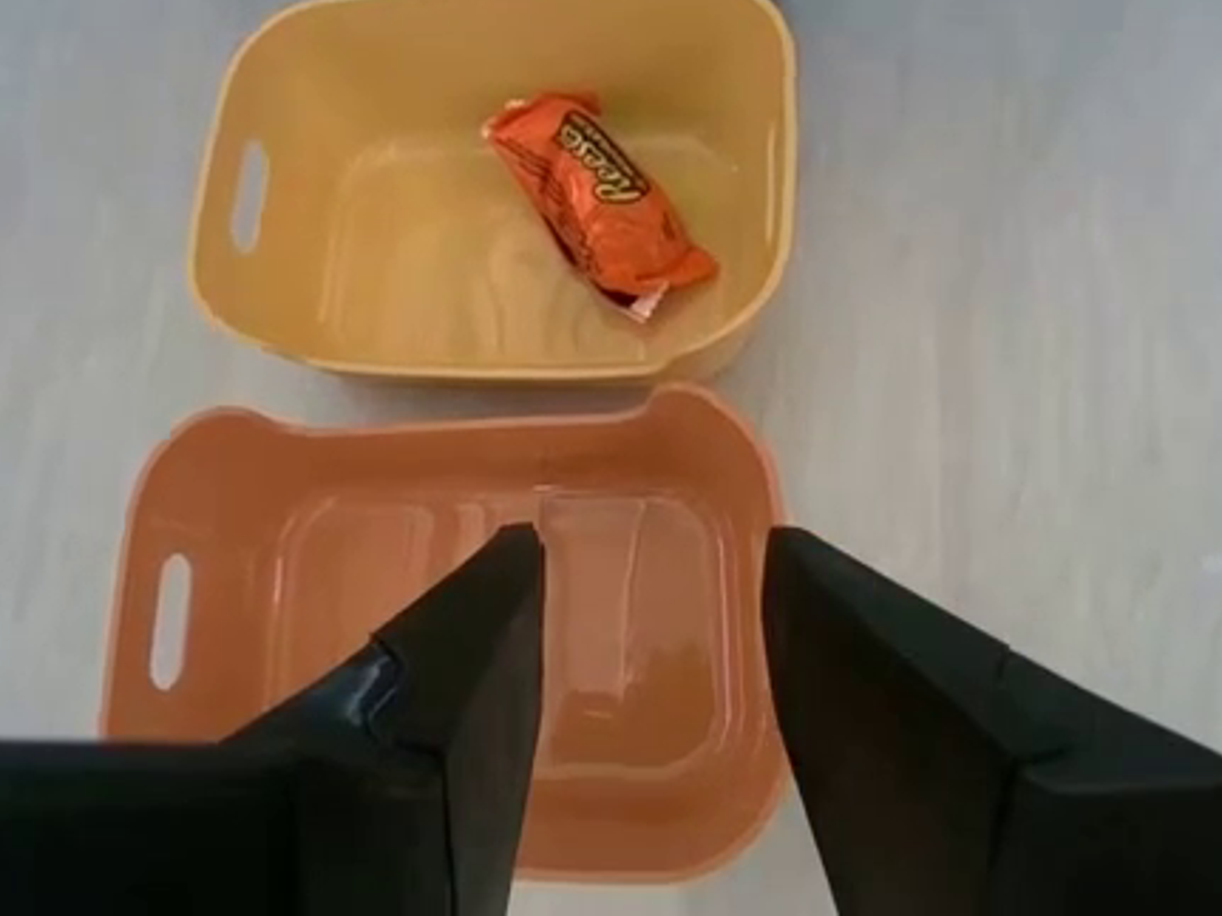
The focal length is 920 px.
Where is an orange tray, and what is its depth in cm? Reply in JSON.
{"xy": [316, 520], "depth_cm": 26.9}
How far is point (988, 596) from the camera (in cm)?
23.5
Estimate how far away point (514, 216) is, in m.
0.288
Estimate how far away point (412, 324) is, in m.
0.284
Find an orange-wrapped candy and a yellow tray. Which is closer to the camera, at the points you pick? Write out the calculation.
Orange-wrapped candy: at (605, 208), depth ≈ 26.0 cm
Yellow tray: at (384, 273), depth ≈ 29.1 cm
Compare the depths: 26.0 < 29.1
Closer: orange-wrapped candy
